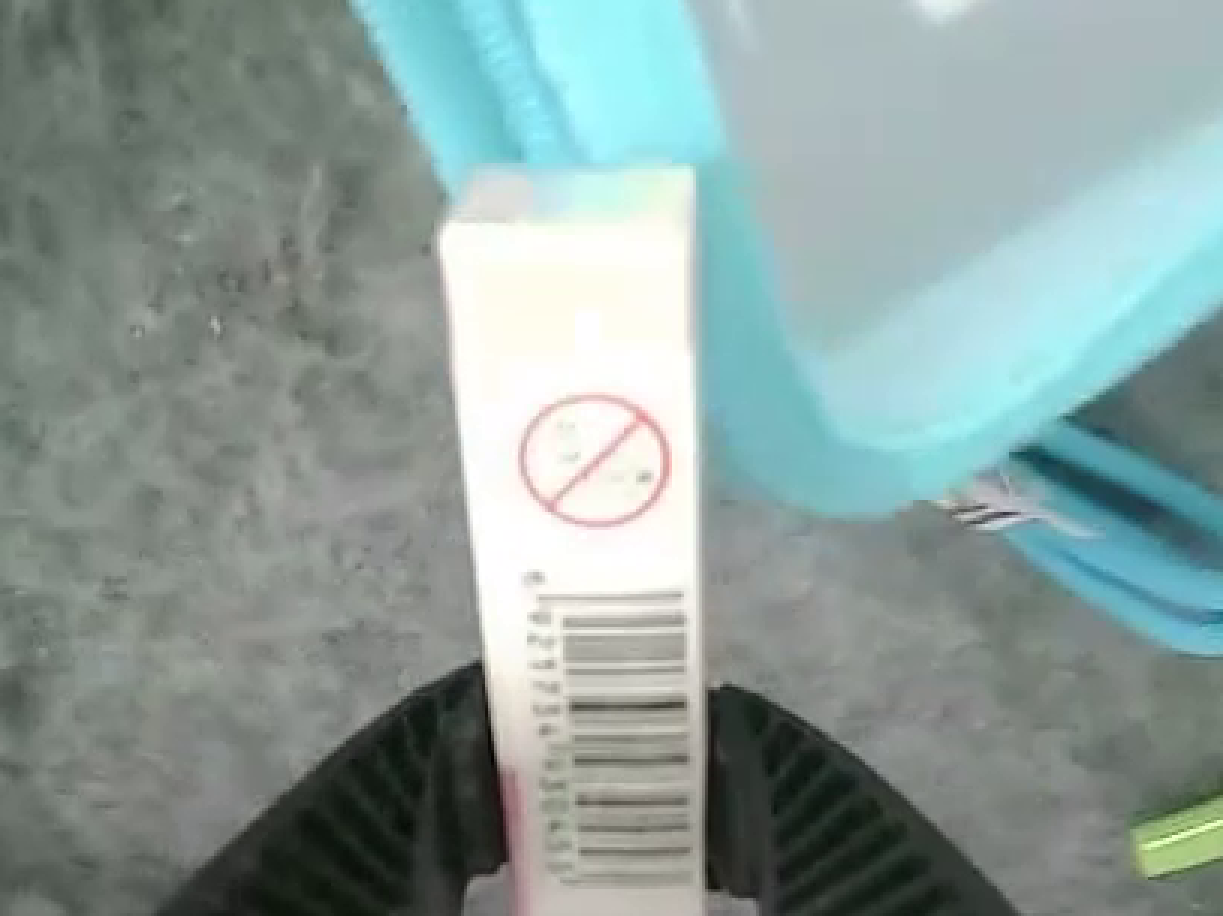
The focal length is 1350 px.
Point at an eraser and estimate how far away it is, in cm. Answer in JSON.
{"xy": [576, 381], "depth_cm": 10.0}
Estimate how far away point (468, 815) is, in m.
0.12
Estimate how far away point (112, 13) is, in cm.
19.1
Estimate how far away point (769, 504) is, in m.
0.22
